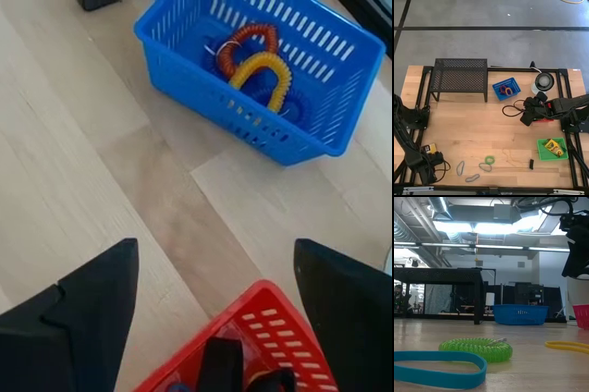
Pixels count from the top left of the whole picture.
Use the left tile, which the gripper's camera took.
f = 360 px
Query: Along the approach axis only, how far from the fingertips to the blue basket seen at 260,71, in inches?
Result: Roughly 7.5 inches
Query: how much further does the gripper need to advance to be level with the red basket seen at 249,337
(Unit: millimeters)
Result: Roughly 82 millimeters
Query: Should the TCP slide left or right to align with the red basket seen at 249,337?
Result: Right
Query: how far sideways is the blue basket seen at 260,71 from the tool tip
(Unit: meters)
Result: Right 0.044 meters
